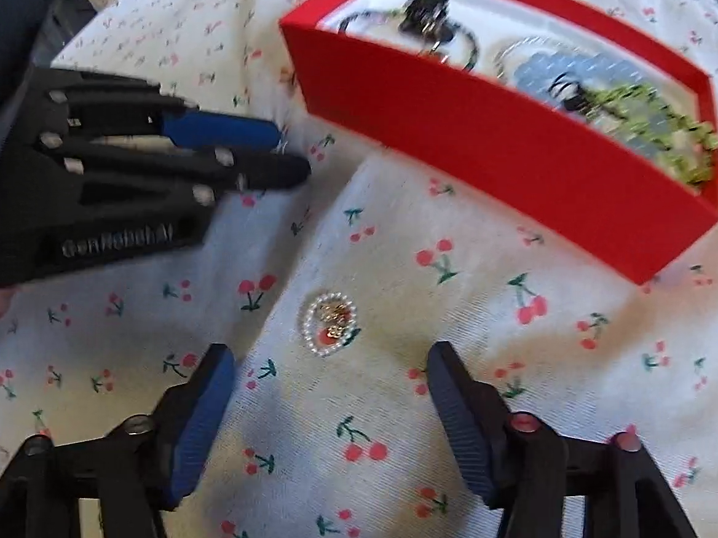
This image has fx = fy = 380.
<question>If the red box located at (581, 185) swapped spots with whatever lies at the centre of the frame, would the red box located at (581, 185) head left or right?</question>
<answer>left</answer>
<question>Which side should I shove the red box located at (581, 185) from, right or left, so it slides out of the frame across the more distant side edge?</question>
<answer>right</answer>
